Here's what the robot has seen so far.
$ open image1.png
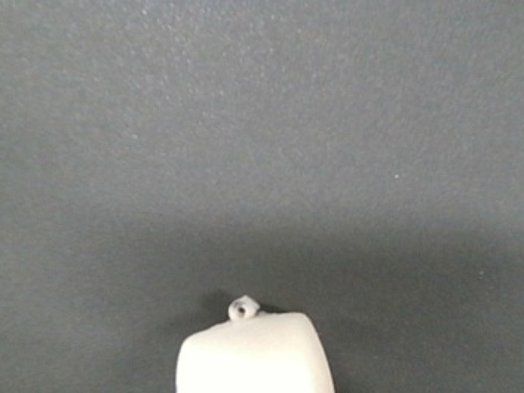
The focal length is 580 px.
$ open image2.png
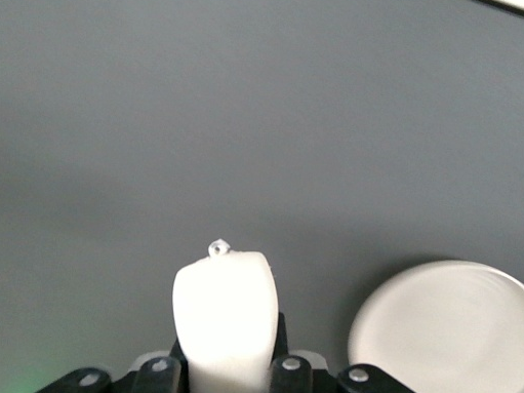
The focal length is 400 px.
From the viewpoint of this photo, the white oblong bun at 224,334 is 12.4 cm away.
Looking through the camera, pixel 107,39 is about 36.9 cm away.
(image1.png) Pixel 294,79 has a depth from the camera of 14.5 cm.
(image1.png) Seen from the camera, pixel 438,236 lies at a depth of 14.6 cm.
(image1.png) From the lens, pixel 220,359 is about 12.6 cm away.
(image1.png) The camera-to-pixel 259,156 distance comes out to 14.7 cm.
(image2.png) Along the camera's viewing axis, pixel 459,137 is 37.3 cm out.
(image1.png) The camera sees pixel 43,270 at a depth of 15.3 cm.
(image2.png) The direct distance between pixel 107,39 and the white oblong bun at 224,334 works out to 33.6 cm.
